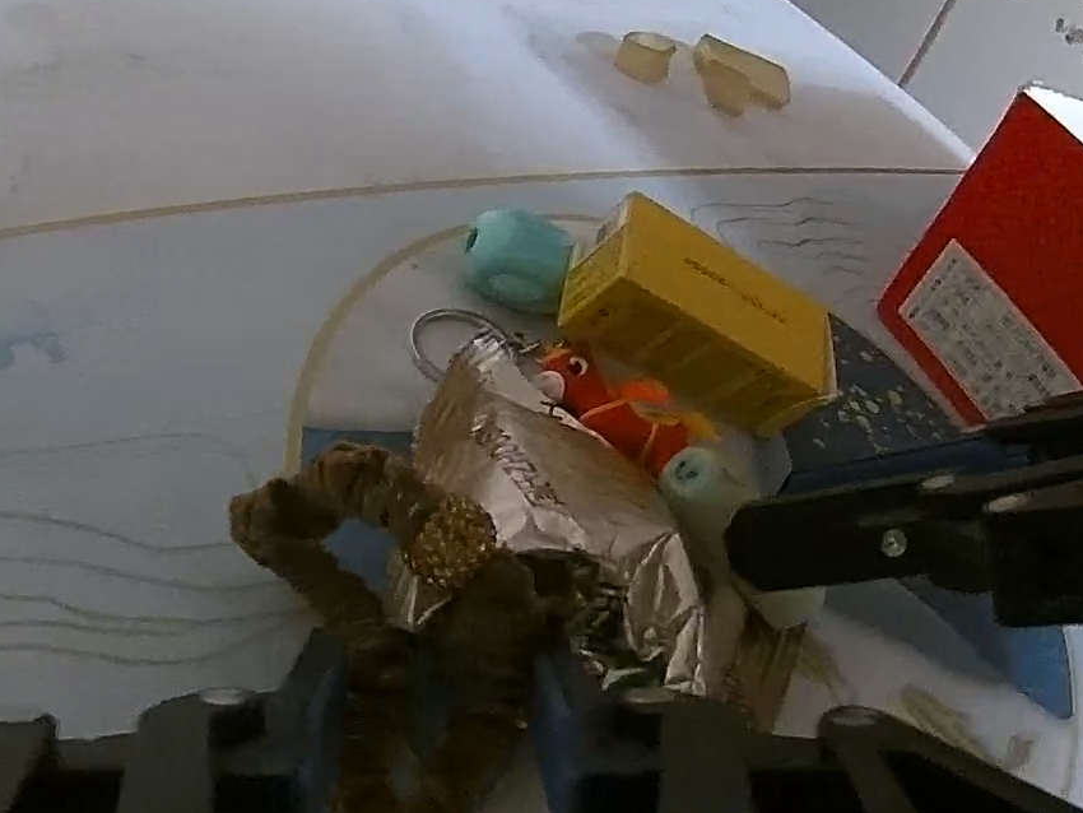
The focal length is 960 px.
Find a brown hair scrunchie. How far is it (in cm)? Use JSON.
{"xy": [498, 618], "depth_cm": 14.1}
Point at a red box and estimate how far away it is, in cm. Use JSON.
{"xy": [1058, 273], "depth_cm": 27.6}
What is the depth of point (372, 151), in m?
0.310
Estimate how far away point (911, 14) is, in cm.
188.5
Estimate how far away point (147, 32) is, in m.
0.323
